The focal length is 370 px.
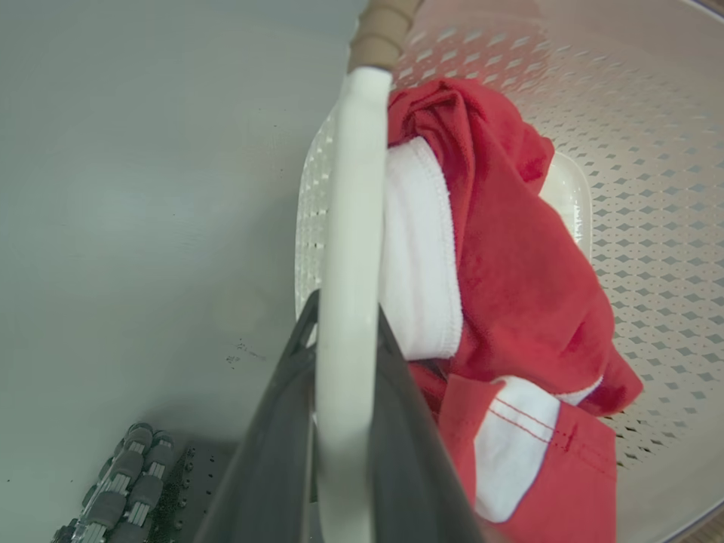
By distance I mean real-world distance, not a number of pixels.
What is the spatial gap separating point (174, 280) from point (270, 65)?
0.218 meters

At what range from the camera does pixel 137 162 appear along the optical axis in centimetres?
30.6

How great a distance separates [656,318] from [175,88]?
41.8 cm

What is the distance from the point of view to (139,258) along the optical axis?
30.7cm

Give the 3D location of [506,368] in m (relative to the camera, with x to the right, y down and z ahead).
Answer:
(0.055, 0.038, 0.143)

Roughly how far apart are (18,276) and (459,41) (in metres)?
0.350

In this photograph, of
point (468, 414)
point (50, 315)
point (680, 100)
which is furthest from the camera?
point (50, 315)

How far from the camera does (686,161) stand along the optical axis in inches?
9.08

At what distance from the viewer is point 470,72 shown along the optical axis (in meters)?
0.174

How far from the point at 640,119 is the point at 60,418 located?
1.579 ft

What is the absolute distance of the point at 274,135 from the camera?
349 millimetres

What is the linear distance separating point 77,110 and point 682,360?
0.486m

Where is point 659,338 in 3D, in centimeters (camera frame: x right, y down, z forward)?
(20.1, 4.5, 25.3)

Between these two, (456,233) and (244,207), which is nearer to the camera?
(456,233)

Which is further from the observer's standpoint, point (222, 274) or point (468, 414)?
point (222, 274)

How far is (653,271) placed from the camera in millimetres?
259

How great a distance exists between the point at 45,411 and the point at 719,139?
0.514 meters

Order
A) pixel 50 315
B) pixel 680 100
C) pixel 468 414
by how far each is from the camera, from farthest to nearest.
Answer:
pixel 50 315, pixel 680 100, pixel 468 414

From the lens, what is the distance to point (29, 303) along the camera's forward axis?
0.895 feet

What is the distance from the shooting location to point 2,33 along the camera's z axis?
26.2cm

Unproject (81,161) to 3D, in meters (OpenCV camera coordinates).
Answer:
(-0.232, -0.091, 0.288)

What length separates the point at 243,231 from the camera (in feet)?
1.126

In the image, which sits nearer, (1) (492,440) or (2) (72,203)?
(1) (492,440)
